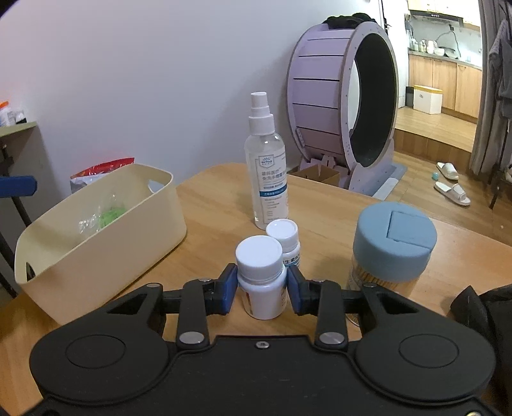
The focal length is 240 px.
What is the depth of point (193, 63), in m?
0.748
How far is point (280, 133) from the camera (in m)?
1.199
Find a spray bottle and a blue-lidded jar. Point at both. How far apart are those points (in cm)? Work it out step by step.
Spray bottle: pixel (267, 179), depth ≈ 21.9 cm
Blue-lidded jar: pixel (392, 252), depth ≈ 10.6 cm
Offset across the image ≈ 7.9 cm
Depth offset = 21.9 - 10.6 = 11.3 cm
Total distance = √(offset across the image² + depth offset²) = √(7.9² + 11.3²) = 13.8 cm
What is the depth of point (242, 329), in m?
0.163
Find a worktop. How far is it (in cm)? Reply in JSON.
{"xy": [217, 198], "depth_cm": 32.3}
